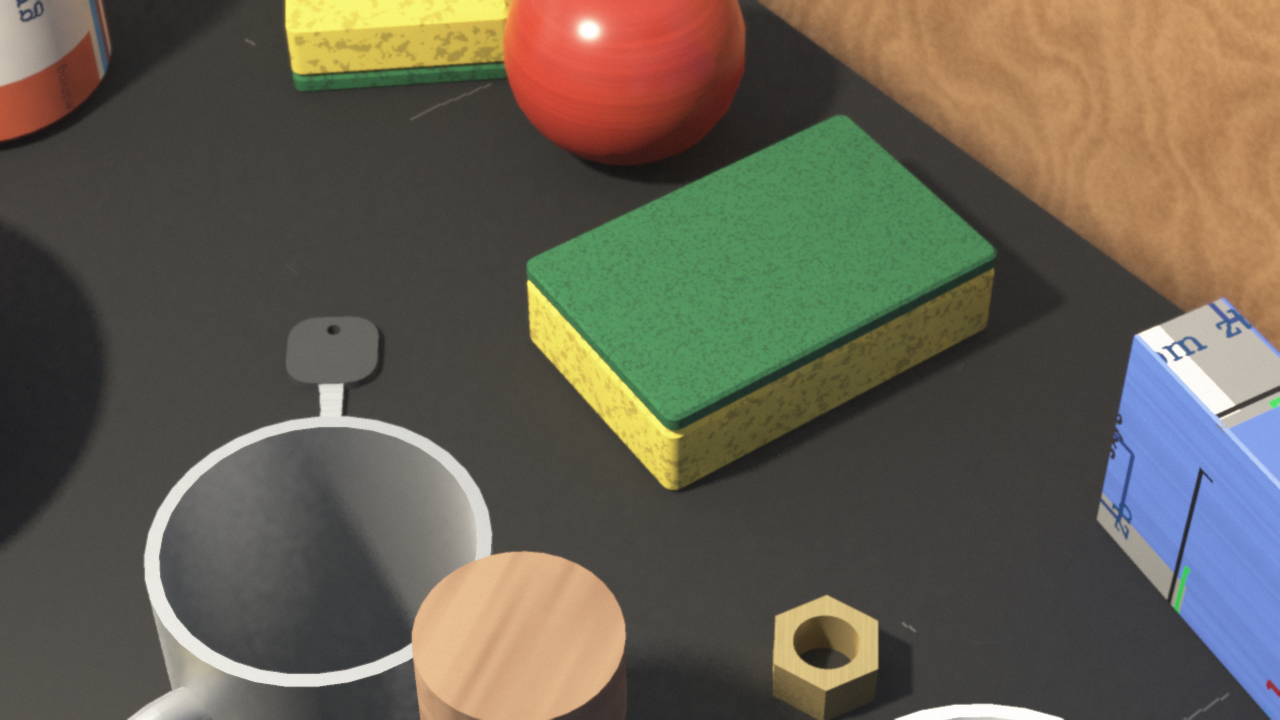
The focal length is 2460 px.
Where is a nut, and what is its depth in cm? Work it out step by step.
Pixel: (834, 634)
Edges: (774, 656), (877, 659)
Size in the image = √((877 - 774)² + (659 - 656)²) = 103 px
Physical size ≈ 2.5 cm
Distance from the camera = focal length · physical size / size in the image = 2460 · 2.5 / 103 = 59.7 cm
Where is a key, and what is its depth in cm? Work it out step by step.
Pixel: (332, 358)
Edges: (286, 367), (377, 367)
Size in the image = 377 - 286 = 91 px
Physical size ≈ 2.6 cm
Distance from the camera = focal length · physical size / size in the image = 2460 · 2.6 / 91 = 70.3 cm
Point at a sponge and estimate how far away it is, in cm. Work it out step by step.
Pixel: (758, 298)
Edges: (577, 388), (939, 198)
Size in the image = √((939 - 577)² + (388 - 198)²) = 409 px
Physical size ≈ 11.6 cm
Distance from the camera = focal length · physical size / size in the image = 2460 · 11.6 / 409 = 69.8 cm
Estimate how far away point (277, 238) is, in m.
0.73
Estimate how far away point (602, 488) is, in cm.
66.5
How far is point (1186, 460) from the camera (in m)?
0.60
